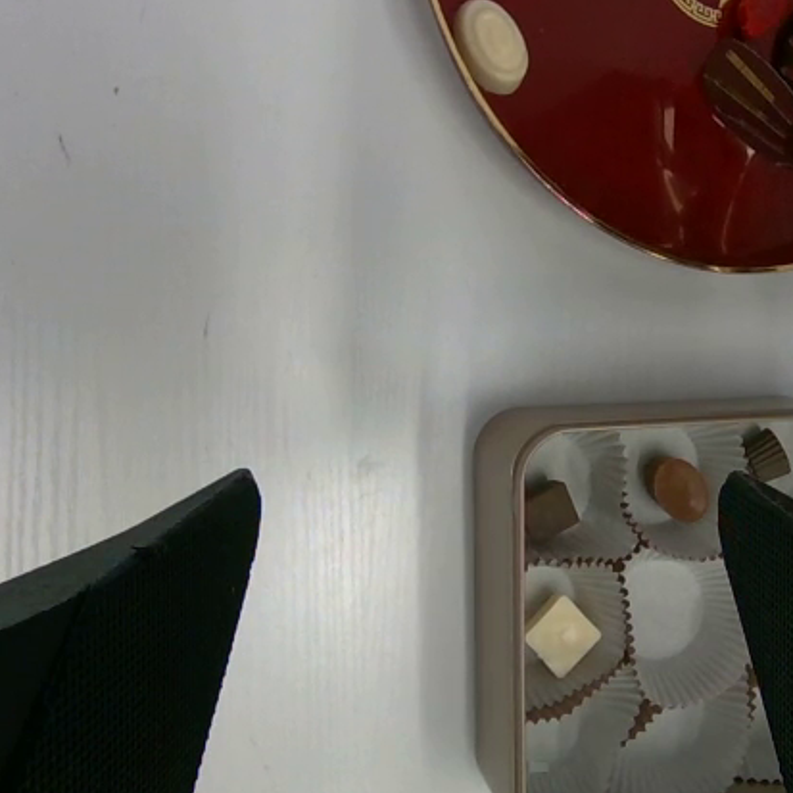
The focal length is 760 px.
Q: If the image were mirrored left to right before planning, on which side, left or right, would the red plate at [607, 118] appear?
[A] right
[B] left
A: B
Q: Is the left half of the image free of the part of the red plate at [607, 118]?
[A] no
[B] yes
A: B
